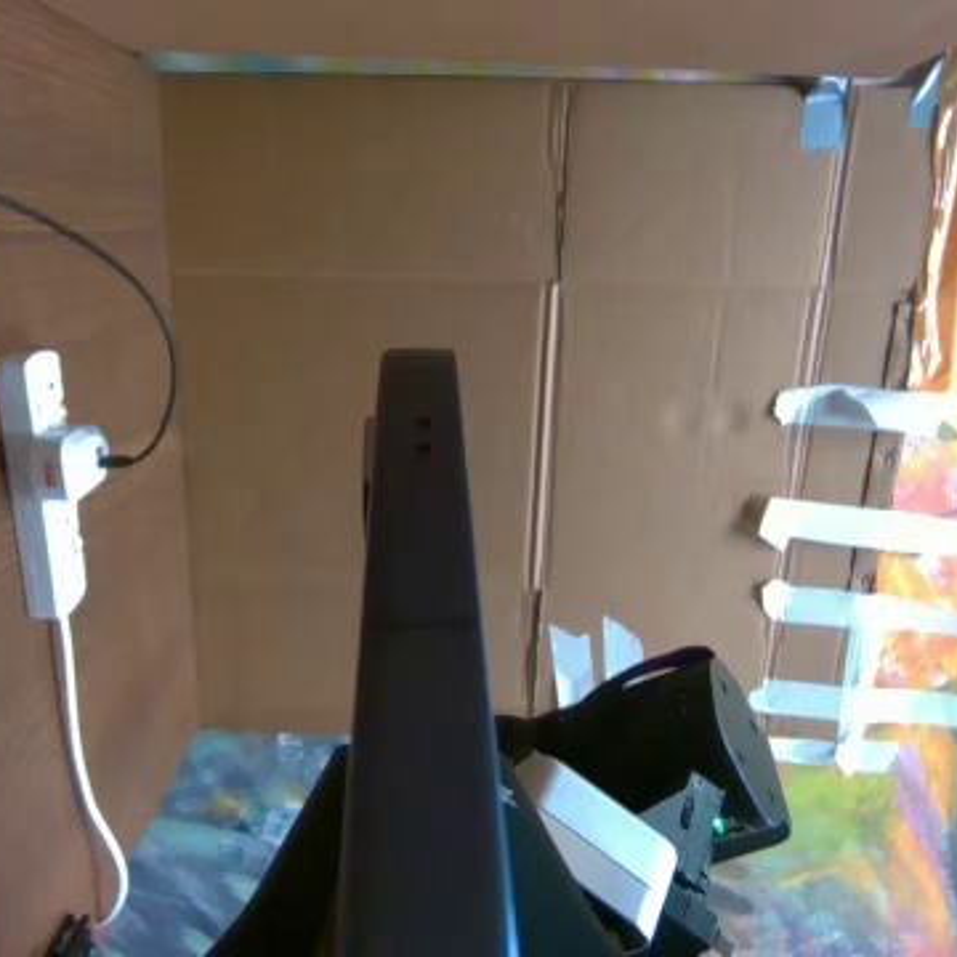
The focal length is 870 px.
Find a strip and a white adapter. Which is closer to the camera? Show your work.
Strip: at (883, 530), depth ≈ 105.9 cm
White adapter: at (54, 474), depth ≈ 62.7 cm
Depths: 62.7 < 105.9
Closer: white adapter
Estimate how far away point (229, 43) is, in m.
0.822
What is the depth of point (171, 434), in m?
1.026
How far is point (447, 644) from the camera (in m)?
0.085
